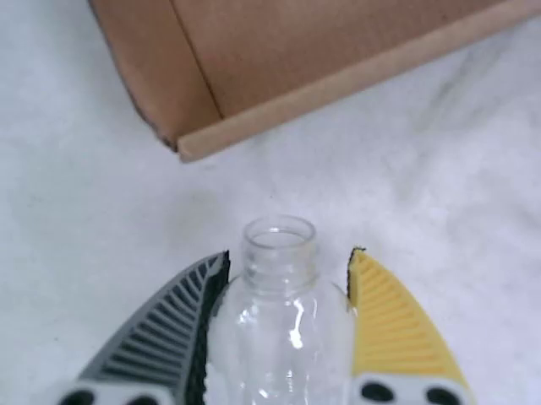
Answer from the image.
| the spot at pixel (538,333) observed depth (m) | 0.134 |
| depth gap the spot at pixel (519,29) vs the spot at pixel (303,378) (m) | 0.026 |
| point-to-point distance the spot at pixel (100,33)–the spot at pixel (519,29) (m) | 0.135 |
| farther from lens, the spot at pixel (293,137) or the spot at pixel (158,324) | spot at pixel (293,137) |
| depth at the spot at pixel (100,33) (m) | 0.130 |
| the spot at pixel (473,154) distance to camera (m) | 0.126 |
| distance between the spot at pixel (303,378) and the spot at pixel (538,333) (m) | 0.097 |
